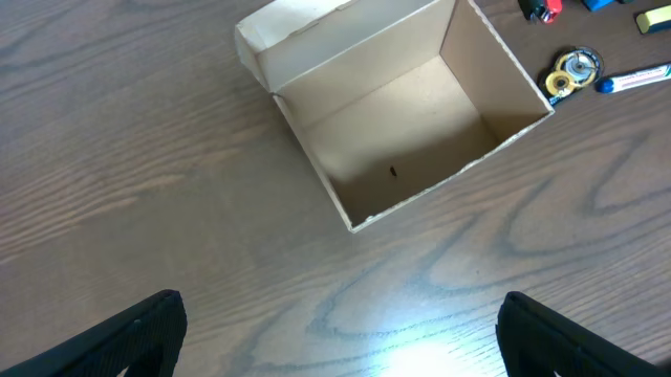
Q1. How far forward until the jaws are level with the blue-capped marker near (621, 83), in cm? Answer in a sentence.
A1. The forward distance from the fingertips along the gripper's pointing direction to the blue-capped marker near (621, 83) is 29.5 centimeters.

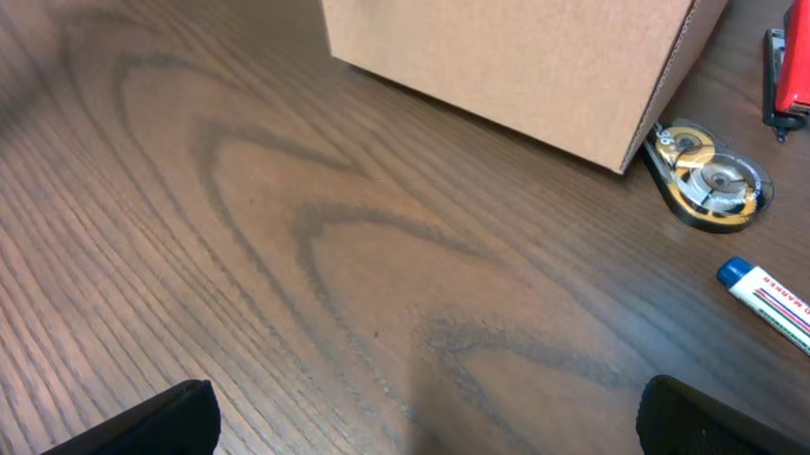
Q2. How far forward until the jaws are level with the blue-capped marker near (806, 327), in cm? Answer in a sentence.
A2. The forward distance from the fingertips along the gripper's pointing direction to the blue-capped marker near (806, 327) is 8.0 centimeters.

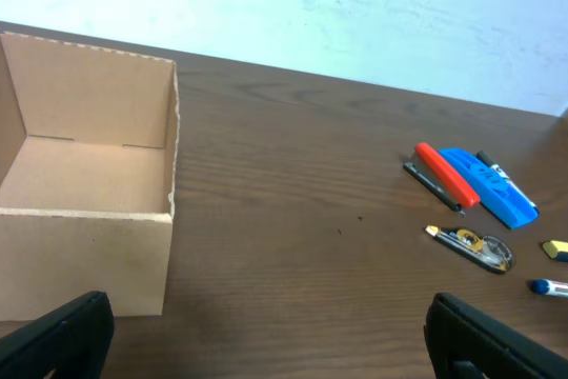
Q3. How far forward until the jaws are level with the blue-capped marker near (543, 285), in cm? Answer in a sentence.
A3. The forward distance from the fingertips along the gripper's pointing direction to the blue-capped marker near (543, 285) is 20.0 centimeters.

